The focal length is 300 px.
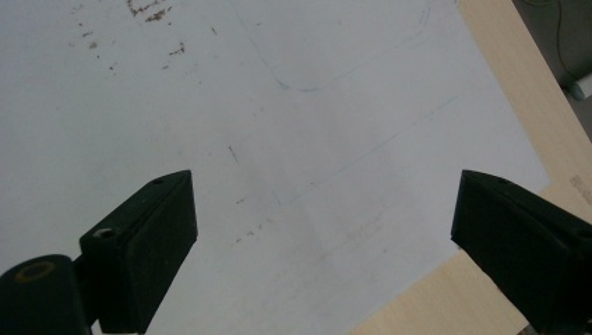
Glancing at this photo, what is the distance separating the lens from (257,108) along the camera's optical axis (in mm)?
258

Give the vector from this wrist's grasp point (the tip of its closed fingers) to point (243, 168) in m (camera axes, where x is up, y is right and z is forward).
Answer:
(0.006, -0.052, 0.140)

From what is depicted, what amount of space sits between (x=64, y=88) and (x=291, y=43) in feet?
0.61

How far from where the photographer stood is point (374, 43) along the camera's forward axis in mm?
283

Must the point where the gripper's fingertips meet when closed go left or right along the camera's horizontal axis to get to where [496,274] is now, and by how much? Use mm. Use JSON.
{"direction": "right", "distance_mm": 45}

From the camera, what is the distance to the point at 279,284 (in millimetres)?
250

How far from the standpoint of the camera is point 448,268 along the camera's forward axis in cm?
28.5

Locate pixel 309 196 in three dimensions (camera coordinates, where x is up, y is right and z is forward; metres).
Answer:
(-0.025, 0.012, 0.260)

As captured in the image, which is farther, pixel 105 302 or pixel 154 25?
pixel 154 25

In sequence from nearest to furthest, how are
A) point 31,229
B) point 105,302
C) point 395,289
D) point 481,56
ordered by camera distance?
point 105,302 < point 31,229 < point 395,289 < point 481,56

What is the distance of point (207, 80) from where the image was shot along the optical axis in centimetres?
25.3

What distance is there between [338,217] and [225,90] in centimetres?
14.5

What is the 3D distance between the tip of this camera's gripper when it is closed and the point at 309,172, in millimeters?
149

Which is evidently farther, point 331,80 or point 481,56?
point 481,56

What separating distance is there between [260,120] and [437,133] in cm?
16.7

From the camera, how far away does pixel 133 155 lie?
0.24 metres

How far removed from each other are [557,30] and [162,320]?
5.254ft

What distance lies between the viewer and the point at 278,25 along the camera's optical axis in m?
0.27

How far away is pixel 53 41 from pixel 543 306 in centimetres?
32.4

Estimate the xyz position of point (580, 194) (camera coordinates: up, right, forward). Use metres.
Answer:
(-0.029, 0.304, 0.322)

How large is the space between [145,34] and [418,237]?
292 mm

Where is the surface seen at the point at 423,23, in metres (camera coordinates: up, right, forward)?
(0.141, 0.125, 0.294)

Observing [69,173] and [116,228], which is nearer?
[116,228]

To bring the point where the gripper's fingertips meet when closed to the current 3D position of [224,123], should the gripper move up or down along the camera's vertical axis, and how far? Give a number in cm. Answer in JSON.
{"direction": "up", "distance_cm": 4.3}

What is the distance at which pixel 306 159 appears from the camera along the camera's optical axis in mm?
262

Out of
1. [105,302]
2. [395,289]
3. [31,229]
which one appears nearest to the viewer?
[105,302]

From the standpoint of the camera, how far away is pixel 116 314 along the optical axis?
64mm
